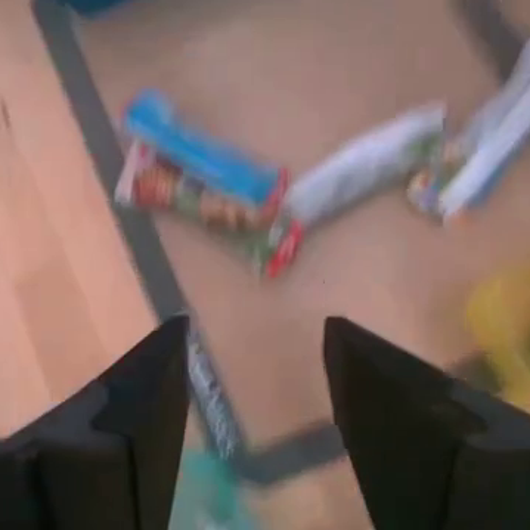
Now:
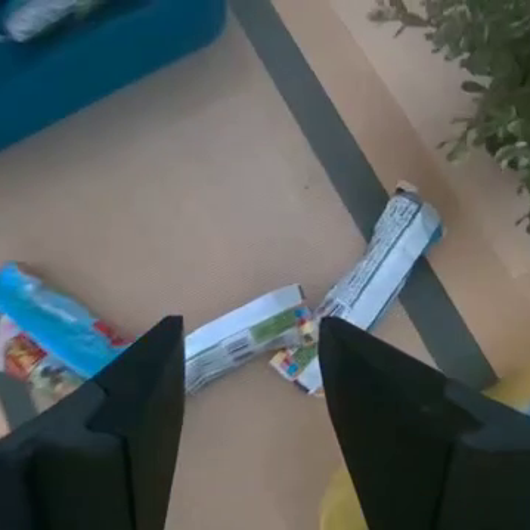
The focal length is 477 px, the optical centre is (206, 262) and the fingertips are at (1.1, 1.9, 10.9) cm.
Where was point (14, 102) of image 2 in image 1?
out of view
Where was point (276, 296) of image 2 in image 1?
[421, 116]
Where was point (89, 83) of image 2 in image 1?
out of view
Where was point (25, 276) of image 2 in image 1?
[160, 109]
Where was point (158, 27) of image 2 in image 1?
out of view
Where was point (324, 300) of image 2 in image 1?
[465, 125]
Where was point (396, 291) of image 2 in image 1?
out of view
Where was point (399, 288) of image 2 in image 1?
out of view
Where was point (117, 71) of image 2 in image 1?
out of view
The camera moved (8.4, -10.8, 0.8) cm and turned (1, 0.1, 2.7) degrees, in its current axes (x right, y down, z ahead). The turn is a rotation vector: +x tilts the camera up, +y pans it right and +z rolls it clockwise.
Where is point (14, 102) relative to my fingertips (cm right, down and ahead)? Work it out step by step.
Match in image 1: out of view, so can't triangulate
Depth ≈ 30.6 cm
Right of the camera ≈ -12.4 cm
Down from the camera ≈ -10.4 cm
Offset = (right, down, depth) − fingertips = (-12.4, -10.4, 30.6) − (1.1, 1.9, 10.9) = (-13.5, -12.3, 19.7) cm
Between the fingers? no
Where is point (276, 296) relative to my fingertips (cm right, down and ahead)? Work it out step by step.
Match in image 1: (421, 116)
Lens distortion: small
With the camera's turn undone = (421, 116) rotated by (-1, -0.1, -2.7) degrees = (412, 115)
Parallax in y = 115 − 296 = -181 px
Pixels from centre = 115 − 262 = -147 px
Depth = (focal length × move down − pixels from centre × move ahead) ÷ parallax = (477 × (-10.8) − (-147) × 0.8) ÷ (-181) = (-5151.6 − (-117.6)) ÷ (-181) = -5034 ÷ (-181) = 27.8 cm
Right of the camera = (x − centre x) × depth ÷ focal length = (276 − 206) × 27.8 ÷ 477 = 4.1 cm
Down from the camera = (y − centre y) × depth ÷ focal length = (296 − 262) × 27.8 ÷ 477 = 2.0 cm
Offset = (right, down, depth) − fingertips = (4.1, 2.0, 27.8) − (1.1, 1.9, 10.9) = (3.0, 0.1, 16.9) cm
Between the fingers? no
